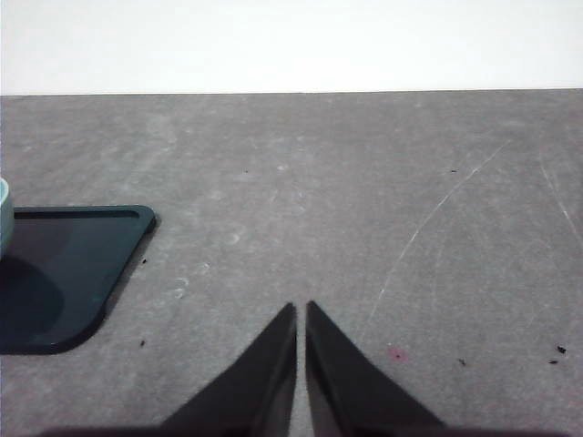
how far the tray at (64, 264) from the spot at (478, 66)
Roughly 63.0cm.
Tell me the distance between the camera and the tray at (64, 264).
Roughly 32.1cm.
What's the distance to the spot at (103, 67) from the camera position?
Roughly 67.9cm.
